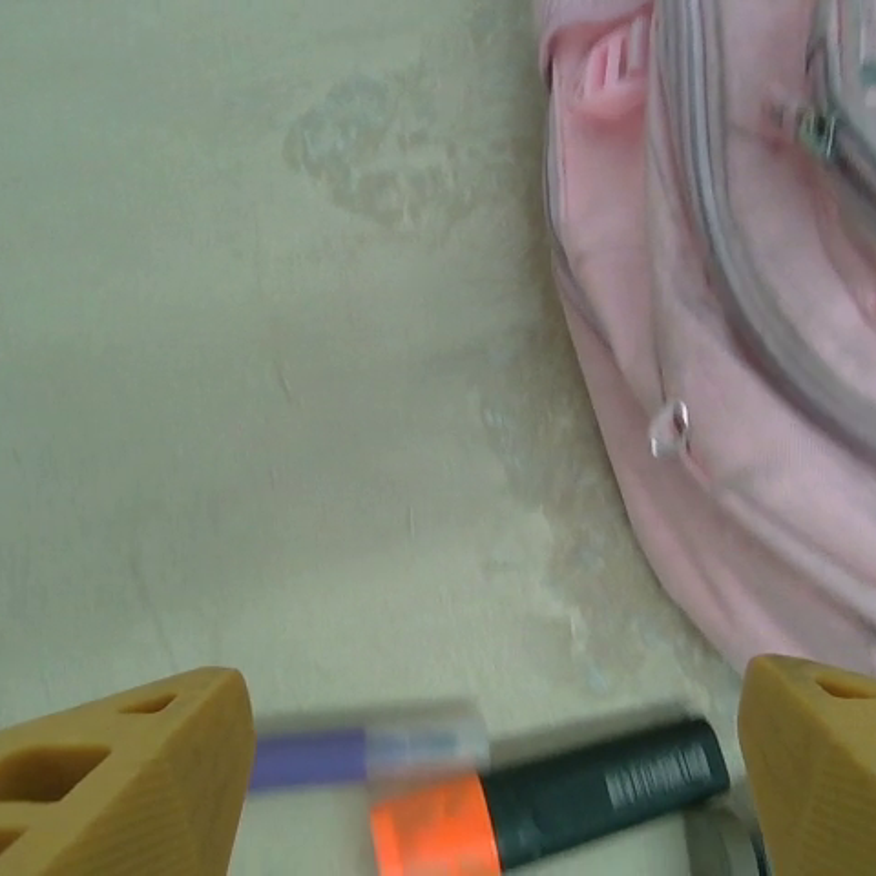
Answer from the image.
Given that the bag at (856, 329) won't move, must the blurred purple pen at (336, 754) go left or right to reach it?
right
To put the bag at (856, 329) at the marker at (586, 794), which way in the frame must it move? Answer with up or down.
down
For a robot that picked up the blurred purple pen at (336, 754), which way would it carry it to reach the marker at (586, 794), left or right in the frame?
right
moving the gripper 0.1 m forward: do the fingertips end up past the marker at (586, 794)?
yes
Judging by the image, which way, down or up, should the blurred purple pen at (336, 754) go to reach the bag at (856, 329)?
up
